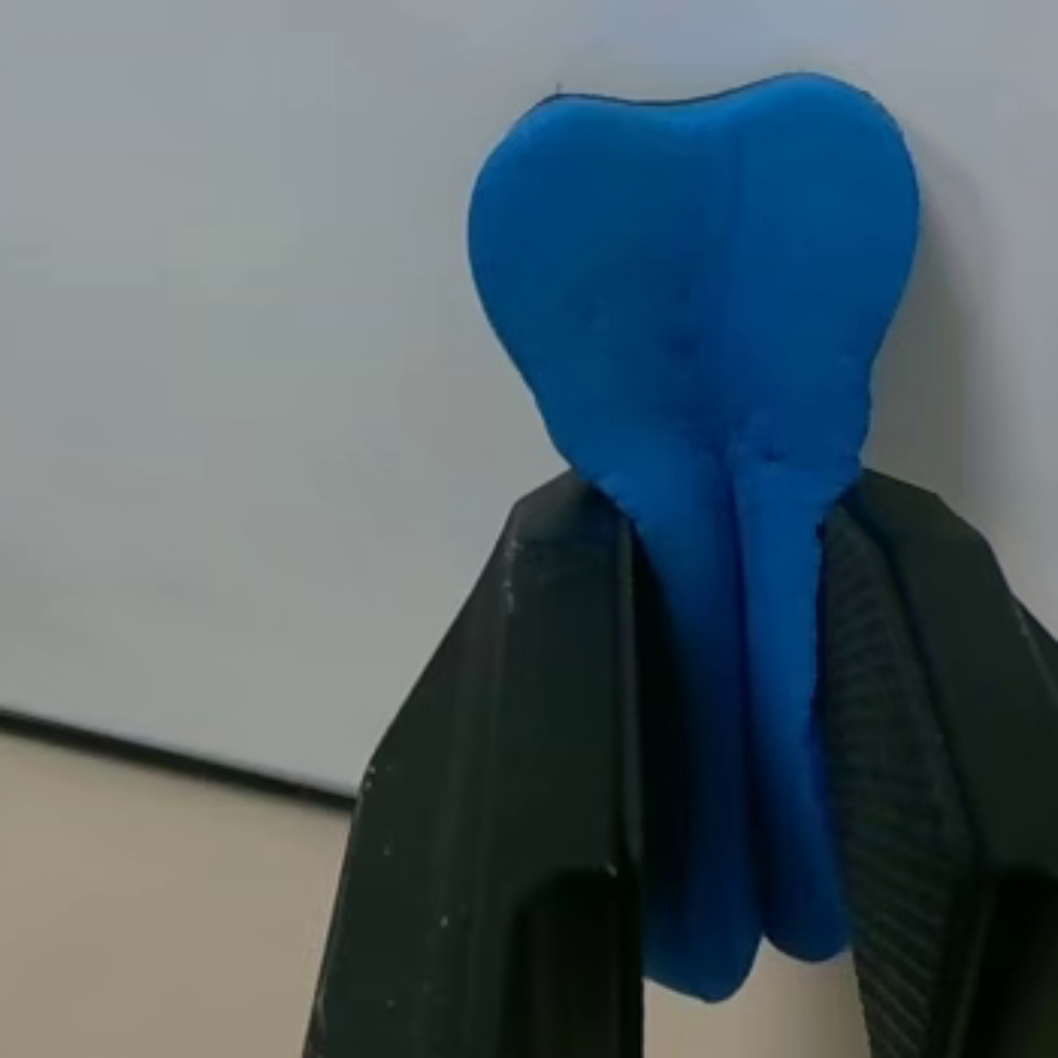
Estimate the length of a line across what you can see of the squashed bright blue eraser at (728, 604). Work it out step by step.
Real span ≈ 6.3 cm
Opposite edges: (684, 102), (758, 942)
Span in the image = √((758 − 684)² + (942 − 102)²) = 843 px
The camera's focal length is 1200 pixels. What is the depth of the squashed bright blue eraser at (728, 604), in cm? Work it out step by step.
Depth = focal length × real span / span in the image = 1200 × 6.3 / 843 = 9.0 cm
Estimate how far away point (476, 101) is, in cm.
10.0
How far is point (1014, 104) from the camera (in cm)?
9.3
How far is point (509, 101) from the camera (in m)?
0.099
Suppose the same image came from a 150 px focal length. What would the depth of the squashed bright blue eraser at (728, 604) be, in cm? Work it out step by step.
Depth = focal length × real span / span in the image = 150 × 6.3 / 843 = 1.1 cm
